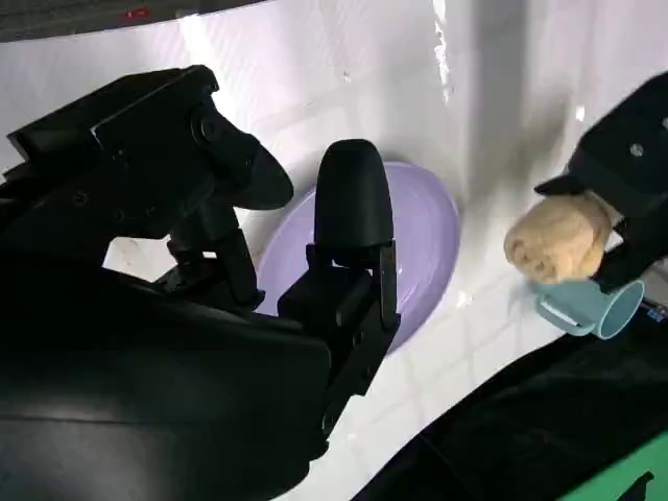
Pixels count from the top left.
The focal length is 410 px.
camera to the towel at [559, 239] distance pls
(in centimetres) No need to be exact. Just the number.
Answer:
27
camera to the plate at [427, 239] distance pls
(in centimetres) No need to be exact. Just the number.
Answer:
35
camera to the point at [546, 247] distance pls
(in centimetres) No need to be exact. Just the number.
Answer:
28
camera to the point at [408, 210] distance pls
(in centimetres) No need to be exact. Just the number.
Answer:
33
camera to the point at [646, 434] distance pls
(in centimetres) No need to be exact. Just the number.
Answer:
60
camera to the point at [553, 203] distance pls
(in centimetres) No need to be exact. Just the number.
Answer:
28
